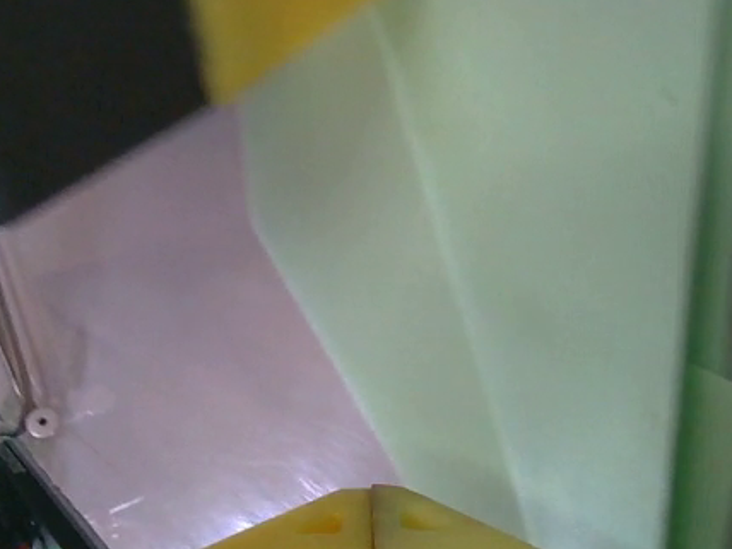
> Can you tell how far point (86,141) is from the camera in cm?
About 7.9 centimetres from the camera.
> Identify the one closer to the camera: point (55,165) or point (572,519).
point (55,165)
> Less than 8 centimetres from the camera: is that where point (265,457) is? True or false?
False.
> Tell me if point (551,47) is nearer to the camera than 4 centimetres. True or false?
False.
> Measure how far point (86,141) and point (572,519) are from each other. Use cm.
It's about 8.9 centimetres.
